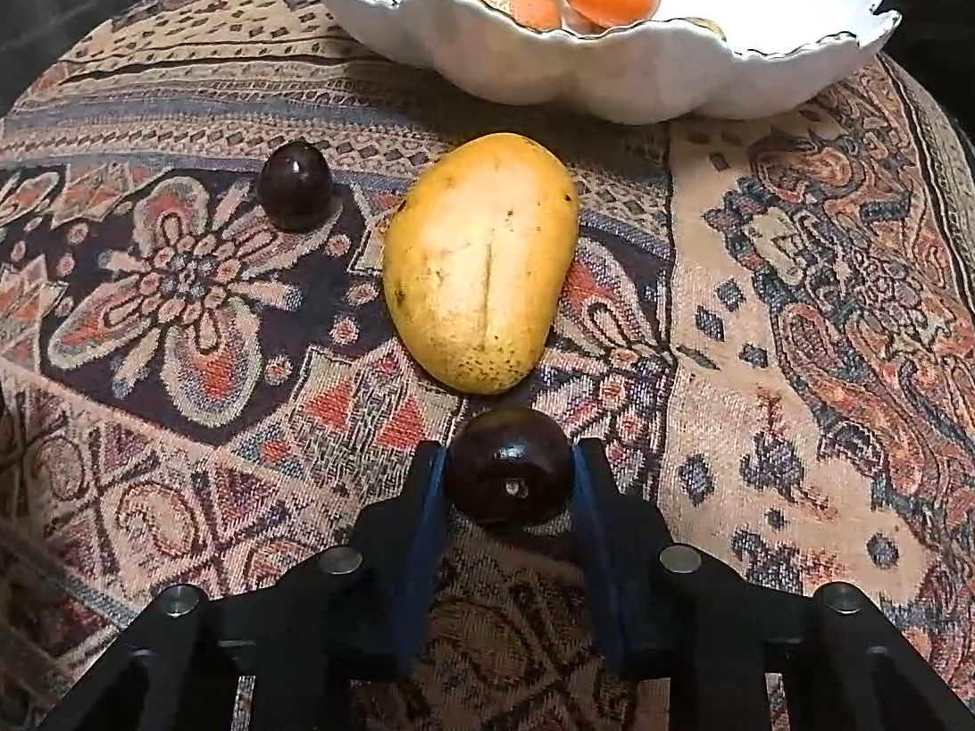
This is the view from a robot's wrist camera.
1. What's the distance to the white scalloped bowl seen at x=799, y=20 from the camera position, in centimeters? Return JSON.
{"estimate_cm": 22.4}
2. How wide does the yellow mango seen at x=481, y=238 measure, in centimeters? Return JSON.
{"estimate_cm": 4.7}
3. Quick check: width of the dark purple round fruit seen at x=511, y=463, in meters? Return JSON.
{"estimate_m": 0.026}
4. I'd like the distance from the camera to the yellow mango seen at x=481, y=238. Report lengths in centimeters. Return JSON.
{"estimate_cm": 13.2}
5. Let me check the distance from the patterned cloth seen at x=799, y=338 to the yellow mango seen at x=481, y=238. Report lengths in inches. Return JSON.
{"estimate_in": 4.0}
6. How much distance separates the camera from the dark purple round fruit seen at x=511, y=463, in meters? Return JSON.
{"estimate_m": 0.108}
